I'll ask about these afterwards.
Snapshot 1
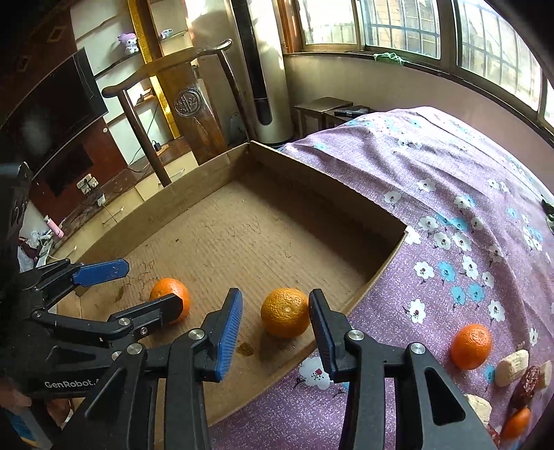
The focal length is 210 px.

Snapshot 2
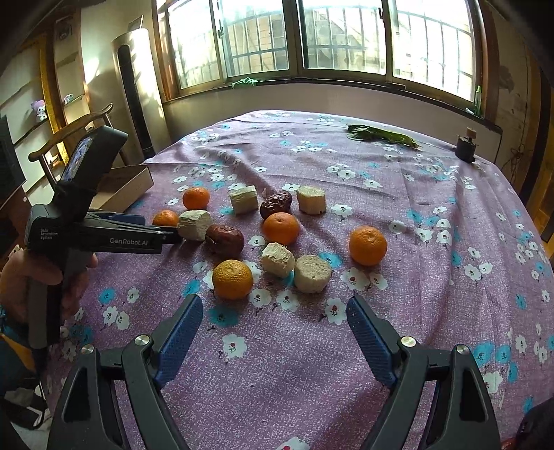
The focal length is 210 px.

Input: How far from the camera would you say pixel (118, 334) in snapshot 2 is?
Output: 145 millimetres.
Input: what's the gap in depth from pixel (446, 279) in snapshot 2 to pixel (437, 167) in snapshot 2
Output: 190 millimetres.
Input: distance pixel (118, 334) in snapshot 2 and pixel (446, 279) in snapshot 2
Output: 299 millimetres.
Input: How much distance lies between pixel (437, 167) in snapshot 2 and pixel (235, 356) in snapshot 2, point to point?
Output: 475 millimetres.
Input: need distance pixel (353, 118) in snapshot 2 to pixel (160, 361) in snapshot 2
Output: 734 millimetres.
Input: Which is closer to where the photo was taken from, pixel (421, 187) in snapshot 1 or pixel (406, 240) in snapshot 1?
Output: Pixel (406, 240) in snapshot 1.
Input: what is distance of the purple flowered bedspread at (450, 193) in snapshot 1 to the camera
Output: 190 millimetres.
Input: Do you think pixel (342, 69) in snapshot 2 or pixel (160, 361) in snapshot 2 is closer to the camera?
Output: Pixel (160, 361) in snapshot 2.
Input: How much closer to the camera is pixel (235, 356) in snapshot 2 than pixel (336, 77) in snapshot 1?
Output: 1049 millimetres.
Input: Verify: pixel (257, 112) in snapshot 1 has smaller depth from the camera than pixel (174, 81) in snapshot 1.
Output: No.
